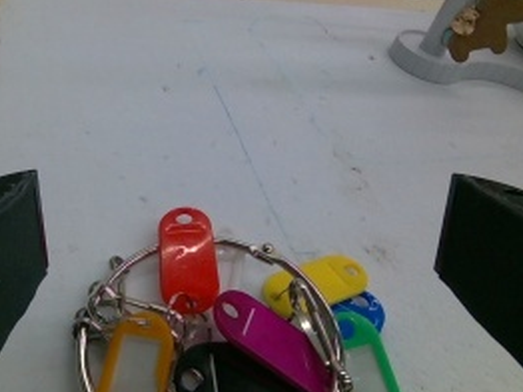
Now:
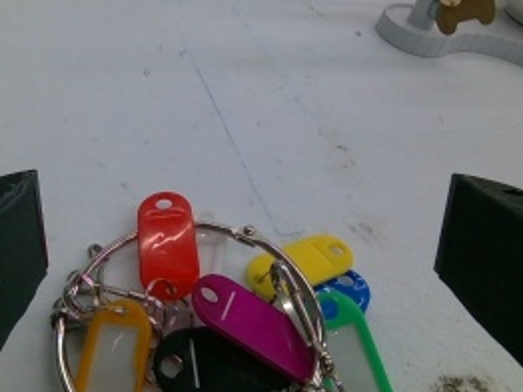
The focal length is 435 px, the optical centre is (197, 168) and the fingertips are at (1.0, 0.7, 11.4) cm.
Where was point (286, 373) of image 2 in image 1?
[305, 390]
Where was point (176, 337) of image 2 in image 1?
[196, 351]
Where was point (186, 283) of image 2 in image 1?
[206, 297]
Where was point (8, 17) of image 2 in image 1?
[33, 29]
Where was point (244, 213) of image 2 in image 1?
[261, 230]
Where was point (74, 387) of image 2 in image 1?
out of view
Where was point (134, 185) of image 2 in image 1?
[154, 199]
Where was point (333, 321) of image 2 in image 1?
[350, 341]
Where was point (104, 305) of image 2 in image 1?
[126, 316]
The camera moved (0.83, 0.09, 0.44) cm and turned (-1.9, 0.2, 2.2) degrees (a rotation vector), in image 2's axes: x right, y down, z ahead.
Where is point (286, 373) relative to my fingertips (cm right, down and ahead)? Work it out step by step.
In image 1: (305, 390)
Lens distortion: small
Without the rotation = (305, 390) rotated by (1.9, -0.2, -2.2) degrees = (310, 368)
Disparity in x = 310 - 286 = 24 px
Pixels from centre = 310 - 197 = 113 px
Depth = (focal length * move right - pixels from centre * move ahead) / disparity = (435 * 0.83 - 113 * 0.44) / 24 = (361.05 - 49.72) / 24 = 311.33 / 24 = 13.0 cm
Right of the camera = (x - centre x) * depth / focal length = (286 - 197) * 13.0 / 435 = 2.7 cm
Down from the camera = (y - centre y) * depth / focal length = (373 - 168) * 13.0 / 435 = 6.1 cm
From the fingertips = (right, down, depth) - fingertips = (2.7, 6.1, 13.0) - (1.0, 0.7, 11.4) = (1.7, 5.4, 1.6) cm
Is that point where the fingertips would close? no
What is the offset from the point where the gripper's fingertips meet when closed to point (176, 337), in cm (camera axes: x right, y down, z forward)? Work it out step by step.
In image 1: (196, 351)
Lens distortion: small
Without the rotation = (196, 351) rotated by (1.9, -0.2, -2.2) degrees = (201, 334)
Disparity in x = 201 - 176 = 25 px
Pixels from centre = 201 - 197 = 4 px
Depth = (focal length * move right - pixels from centre * move ahead) / disparity = (435 * 0.83 - 4 * 0.44) / 25 = (361.05 - 1.76) / 25 = 359.29 / 25 = 14.4 cm
Right of the camera = (x - centre x) * depth / focal length = (176 - 197) * 14.4 / 435 = -0.7 cm
Down from the camera = (y - centre y) * depth / focal length = (337 - 168) * 14.4 / 435 = 5.6 cm
From the fingertips = (right, down, depth) - fingertips = (-0.7, 5.6, 14.4) - (1.0, 0.7, 11.4) = (-1.7, 4.9, 3.0) cm
Is that point where the fingertips would close? no
